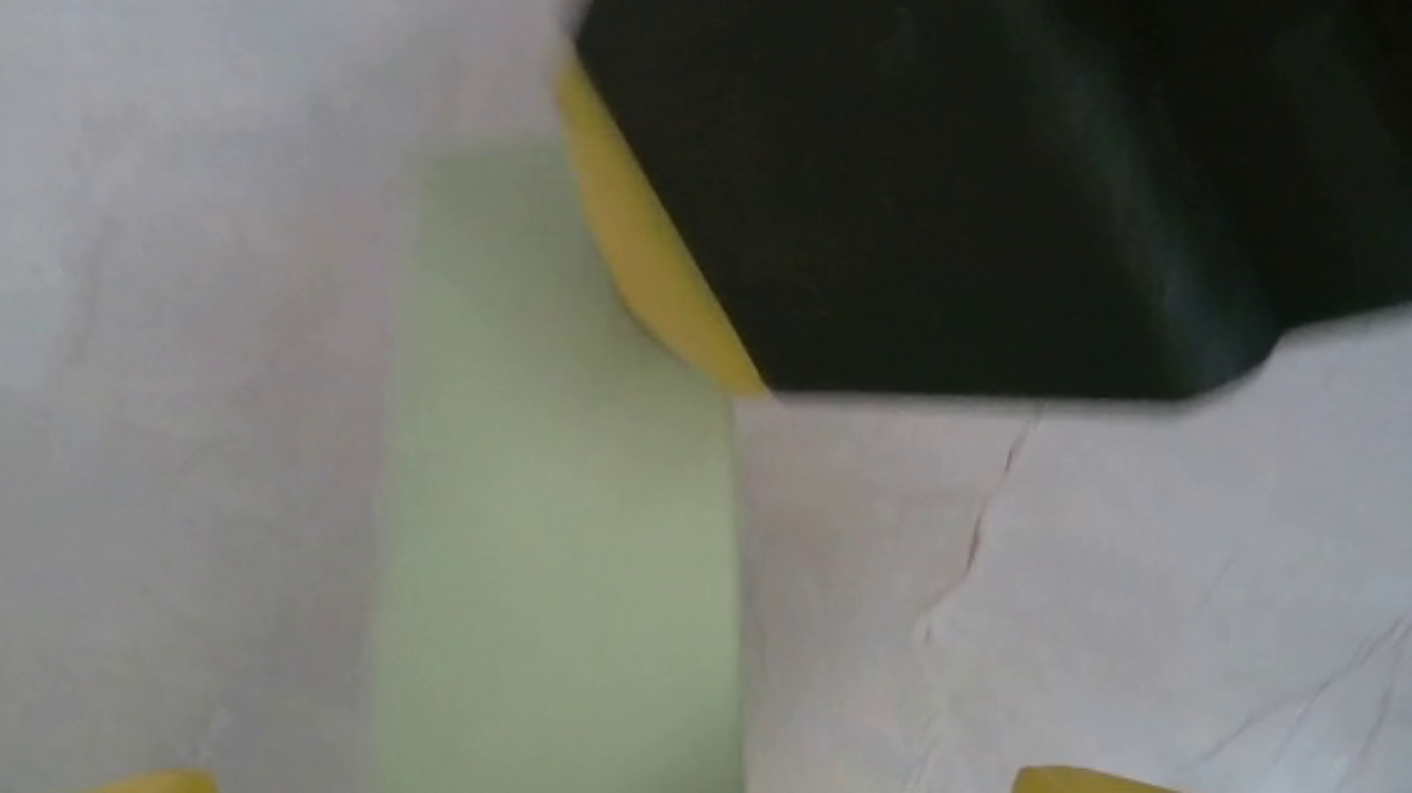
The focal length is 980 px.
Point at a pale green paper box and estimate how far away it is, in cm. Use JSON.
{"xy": [545, 600], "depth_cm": 10.7}
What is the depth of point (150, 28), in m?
0.271
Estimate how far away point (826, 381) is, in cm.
8.0
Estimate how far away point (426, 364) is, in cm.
11.7
